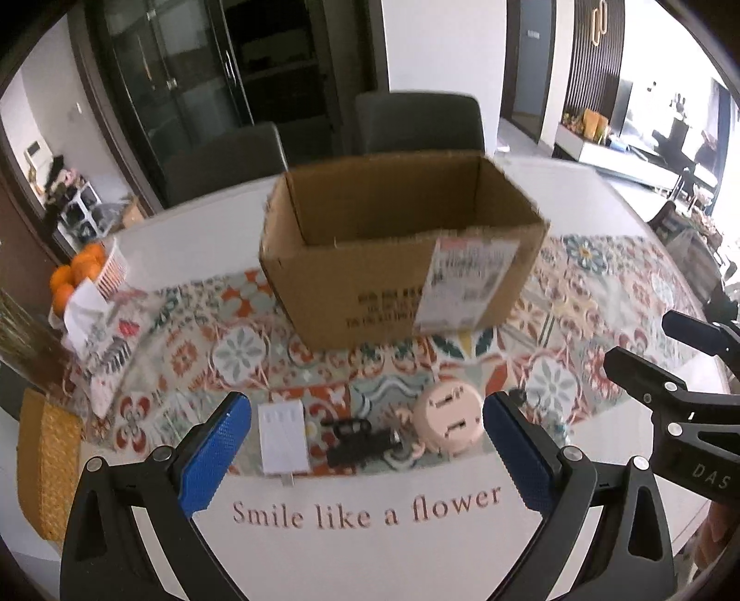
Q: Estimate the distance between the camera and the patterned mat at (578, 296). Answer in millimeters. Use a full sentence. It may not be in the frame, in which case answer 'not visible'.
A: Looking through the camera, the patterned mat at (578, 296) is about 333 millimetres away.
Q: Locate a white charger block with one point. It may not be in the frame, in which case answer 'not visible'.
A: (282, 437)
Q: How far does the spot at (530, 408) lie from the point of view of this shot? Answer in millimeters. Use a full sentence.
A: The spot at (530, 408) has a depth from the camera of 263 millimetres.
Q: Estimate the distance between the camera and the spot at (141, 258). Answer in millimeters. Use a full sentence.
A: The spot at (141, 258) is at a depth of 489 millimetres.
Q: Is the camera more than 300 millimetres away from the round pink adapter? It may not be in the frame, in which case answer 'not visible'.
A: Nope.
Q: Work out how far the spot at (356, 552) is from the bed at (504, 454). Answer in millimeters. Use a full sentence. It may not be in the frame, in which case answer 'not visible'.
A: not visible
Q: What's the distance between the spot at (445, 156) and the table at (532, 180)? Answer in millimeters. Use a full sentence. It may not be in the frame, in which case answer 'not visible'.
A: The distance separating the spot at (445, 156) and the table at (532, 180) is roughly 376 millimetres.
